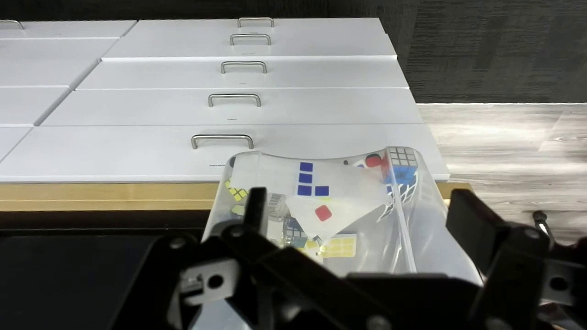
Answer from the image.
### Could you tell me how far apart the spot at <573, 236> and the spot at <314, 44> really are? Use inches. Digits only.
83.7

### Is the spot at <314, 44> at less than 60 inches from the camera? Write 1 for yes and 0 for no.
1

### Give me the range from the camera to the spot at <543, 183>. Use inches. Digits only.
69.8

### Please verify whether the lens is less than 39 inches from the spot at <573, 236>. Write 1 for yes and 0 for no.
0

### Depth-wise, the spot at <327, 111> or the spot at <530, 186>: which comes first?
spot at <327, 111>

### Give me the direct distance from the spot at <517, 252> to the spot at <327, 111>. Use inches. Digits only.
24.2

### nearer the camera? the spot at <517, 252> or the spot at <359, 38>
spot at <517, 252>

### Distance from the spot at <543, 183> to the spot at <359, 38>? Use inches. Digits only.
57.0

